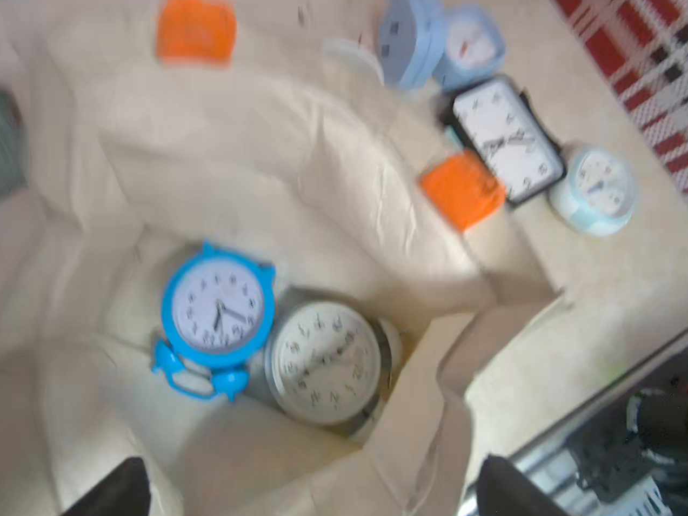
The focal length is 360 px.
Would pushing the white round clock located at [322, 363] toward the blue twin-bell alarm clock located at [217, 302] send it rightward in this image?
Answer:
no
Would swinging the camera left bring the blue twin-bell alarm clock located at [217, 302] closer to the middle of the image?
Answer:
yes
